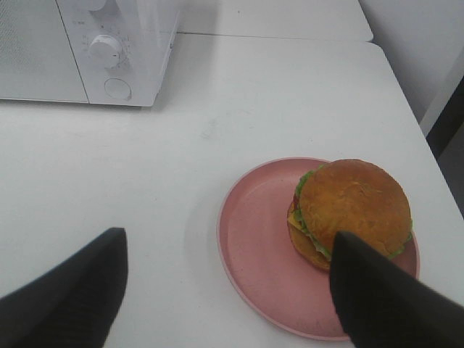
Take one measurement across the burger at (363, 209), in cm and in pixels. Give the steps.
True size ≈ 11.0 cm
Edges: (288, 224), (407, 201)
Size in the image = √((407 − 288)² + (224 − 201)²) = 121 px
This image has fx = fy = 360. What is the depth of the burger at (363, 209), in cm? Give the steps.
Depth = focal length × true size / size in the image = 360 × 11.0 / 121 = 32.7 cm
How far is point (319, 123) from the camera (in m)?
0.53
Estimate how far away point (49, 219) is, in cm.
41.4
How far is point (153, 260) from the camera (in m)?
0.38
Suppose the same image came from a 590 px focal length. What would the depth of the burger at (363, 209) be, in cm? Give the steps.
Depth = focal length × true size / size in the image = 590 × 11.0 / 121 = 53.6 cm
